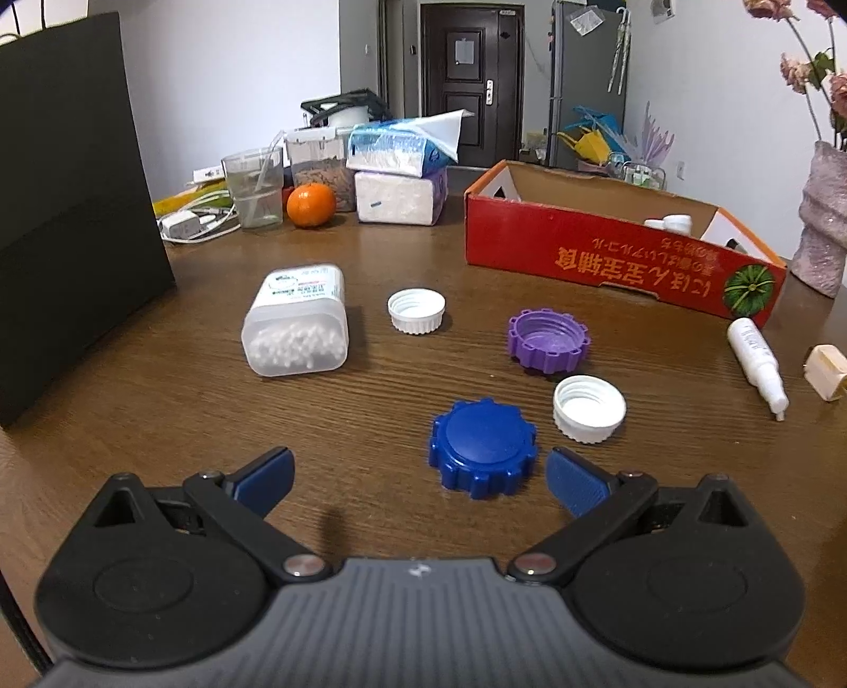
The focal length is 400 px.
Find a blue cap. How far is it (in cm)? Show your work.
Position in the image: (483, 447)
Opposite edges: (431, 432), (533, 465)
Span in the image = √((533 - 431)² + (465 - 432)²) = 107 px
Real span ≈ 5.2 cm
Depth = focal length × real span / span in the image = 400 × 5.2 / 107 = 19.4 cm
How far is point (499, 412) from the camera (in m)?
0.197
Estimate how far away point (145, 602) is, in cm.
4.0
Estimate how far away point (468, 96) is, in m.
3.867
